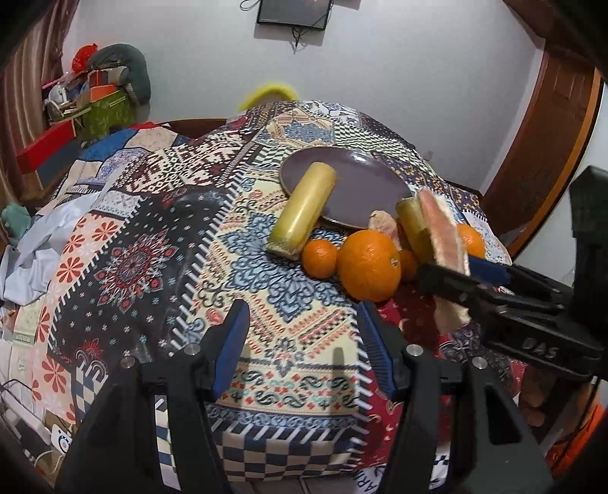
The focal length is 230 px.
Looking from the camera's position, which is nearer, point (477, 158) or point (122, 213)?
point (122, 213)

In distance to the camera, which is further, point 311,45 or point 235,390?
point 311,45

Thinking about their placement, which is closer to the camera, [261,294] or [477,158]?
[261,294]

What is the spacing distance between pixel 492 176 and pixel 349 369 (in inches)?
98.24

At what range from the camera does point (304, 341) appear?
0.16 meters

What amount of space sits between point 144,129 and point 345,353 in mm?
1055

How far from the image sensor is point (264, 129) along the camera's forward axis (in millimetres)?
431

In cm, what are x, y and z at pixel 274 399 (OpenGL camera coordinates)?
(-2.0, -9.9, -12.6)

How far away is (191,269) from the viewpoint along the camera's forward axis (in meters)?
0.18

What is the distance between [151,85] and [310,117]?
133.4cm

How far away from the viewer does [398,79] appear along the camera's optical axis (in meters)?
1.17

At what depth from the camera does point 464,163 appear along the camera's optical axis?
1.66 m

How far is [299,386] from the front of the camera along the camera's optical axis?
133 millimetres

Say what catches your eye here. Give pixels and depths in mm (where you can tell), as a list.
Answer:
- cluttered shelf [95, 99]
- patchwork tablecloth [152, 247]: 194 mm
- dark purple plate [350, 182]: 329 mm

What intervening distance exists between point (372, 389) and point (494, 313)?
100 mm

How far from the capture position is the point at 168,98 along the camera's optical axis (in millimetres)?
1124

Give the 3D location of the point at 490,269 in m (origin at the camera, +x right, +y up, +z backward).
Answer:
(0.151, -0.020, -0.145)

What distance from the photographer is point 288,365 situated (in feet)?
0.47
